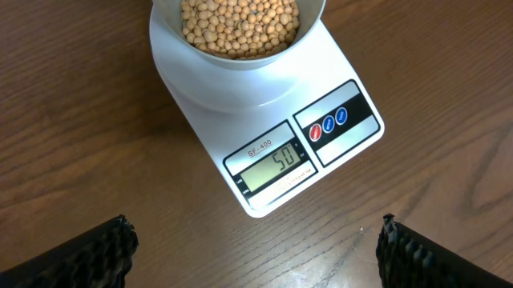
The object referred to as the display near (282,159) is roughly 5.1 centimetres long.
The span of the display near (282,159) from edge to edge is 1.7 centimetres.
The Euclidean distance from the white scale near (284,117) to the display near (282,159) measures 3.7 centimetres.
